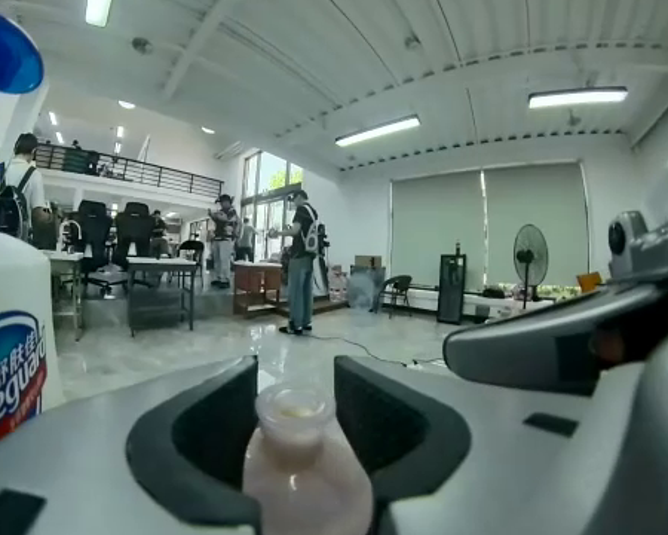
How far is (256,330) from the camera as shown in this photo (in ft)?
8.86

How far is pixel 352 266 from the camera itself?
4.61 meters

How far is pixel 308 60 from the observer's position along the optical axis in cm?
176.8

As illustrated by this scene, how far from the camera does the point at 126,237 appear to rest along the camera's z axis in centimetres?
208.9

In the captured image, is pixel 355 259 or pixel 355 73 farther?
pixel 355 259

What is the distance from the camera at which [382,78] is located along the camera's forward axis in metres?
2.05

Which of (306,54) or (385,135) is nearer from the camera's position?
(306,54)

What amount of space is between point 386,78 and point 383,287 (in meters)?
3.42

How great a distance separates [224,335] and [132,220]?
189.3cm

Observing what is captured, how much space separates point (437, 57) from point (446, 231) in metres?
3.02

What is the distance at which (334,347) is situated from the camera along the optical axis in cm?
250.6

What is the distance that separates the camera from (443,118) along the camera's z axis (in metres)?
2.74

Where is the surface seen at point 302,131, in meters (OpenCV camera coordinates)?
(-0.459, -2.154, 3.135)

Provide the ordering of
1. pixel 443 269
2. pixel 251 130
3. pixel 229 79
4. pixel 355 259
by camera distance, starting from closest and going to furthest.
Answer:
pixel 229 79 < pixel 251 130 < pixel 443 269 < pixel 355 259

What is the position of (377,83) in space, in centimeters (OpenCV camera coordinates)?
(59.2, -213.9, 215.9)

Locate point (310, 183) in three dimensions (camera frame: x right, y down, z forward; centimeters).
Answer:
(-56.6, -218.1, 552.5)

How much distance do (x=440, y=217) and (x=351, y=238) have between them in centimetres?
195.0

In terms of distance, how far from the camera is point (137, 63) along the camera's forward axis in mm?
1274

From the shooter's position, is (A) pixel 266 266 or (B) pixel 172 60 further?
(A) pixel 266 266

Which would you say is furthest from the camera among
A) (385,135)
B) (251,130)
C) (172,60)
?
(385,135)

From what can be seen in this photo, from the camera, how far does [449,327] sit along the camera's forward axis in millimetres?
3446

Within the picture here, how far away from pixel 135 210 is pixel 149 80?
1.69 metres

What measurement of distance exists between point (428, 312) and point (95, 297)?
5.22 metres
